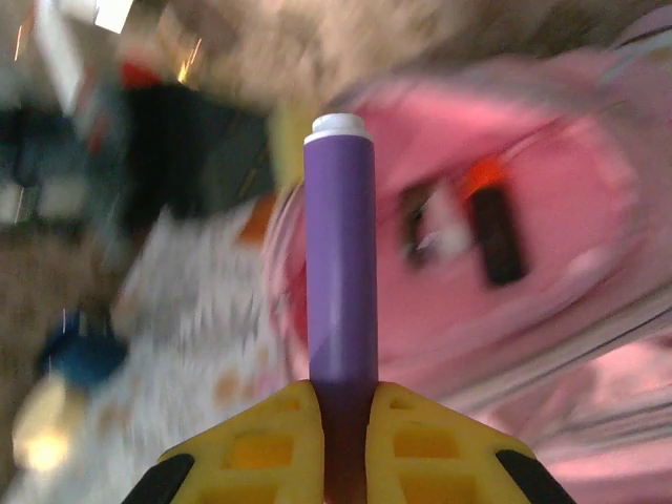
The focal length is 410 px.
Say the depth of the blurred bag at <558, 251>. Tell me briefly.
=> Approximately 21.0 centimeters.
What's the straight distance from the marker at <340, 263> over to the blurred bag at <558, 251>? Tell me briefly.
=> Around 16.9 centimeters.
Which of point <216, 61> or the marker at <340, 263> is the shorter distance from the camera? Tell me briefly.
=> That's the marker at <340, 263>.
Which is more close to camera, point <129, 373> or point <576, 350>? Tell me briefly.
=> Point <576, 350>.
Is it point <340, 139> or point <106, 173> that's farther from the camera? Tell me briefly.
=> Point <106, 173> sits farther back.
Please report the distance between the lens and point <360, 191>. Tell me briefly.
=> About 8.5 centimeters from the camera.
